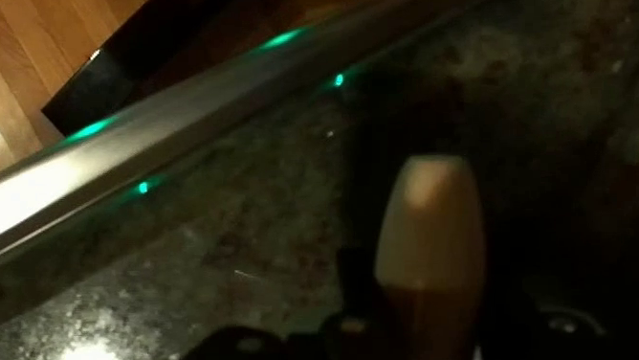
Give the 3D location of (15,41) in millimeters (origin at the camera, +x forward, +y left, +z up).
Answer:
(1097, 477, 217)

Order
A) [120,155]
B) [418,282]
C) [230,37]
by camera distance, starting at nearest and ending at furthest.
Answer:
[418,282]
[120,155]
[230,37]

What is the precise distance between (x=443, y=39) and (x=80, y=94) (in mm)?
977

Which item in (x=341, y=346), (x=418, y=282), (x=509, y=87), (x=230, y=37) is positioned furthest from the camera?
(x=230, y=37)

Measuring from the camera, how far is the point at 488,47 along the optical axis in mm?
177

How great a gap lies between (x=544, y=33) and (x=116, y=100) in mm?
963

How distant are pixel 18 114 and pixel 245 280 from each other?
1.044 metres

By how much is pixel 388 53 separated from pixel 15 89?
3.468ft

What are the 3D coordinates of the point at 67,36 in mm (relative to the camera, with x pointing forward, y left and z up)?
(1095, 394, 223)

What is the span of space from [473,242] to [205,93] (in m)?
0.114

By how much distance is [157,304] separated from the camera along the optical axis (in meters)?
0.186

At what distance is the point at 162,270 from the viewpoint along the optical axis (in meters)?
0.185

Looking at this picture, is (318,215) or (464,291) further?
(318,215)

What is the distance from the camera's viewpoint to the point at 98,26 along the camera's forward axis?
3.583 ft

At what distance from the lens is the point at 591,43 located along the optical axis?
17.6cm

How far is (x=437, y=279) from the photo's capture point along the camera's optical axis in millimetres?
144

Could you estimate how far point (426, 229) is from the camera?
5.75 inches

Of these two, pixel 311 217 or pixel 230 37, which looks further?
pixel 230 37

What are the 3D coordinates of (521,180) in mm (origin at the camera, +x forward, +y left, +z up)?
(180, -51, 0)

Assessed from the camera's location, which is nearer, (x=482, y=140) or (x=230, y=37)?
(x=482, y=140)

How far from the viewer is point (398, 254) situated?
0.147 meters

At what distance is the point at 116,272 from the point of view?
0.185 metres

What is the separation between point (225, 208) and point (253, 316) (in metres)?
0.030
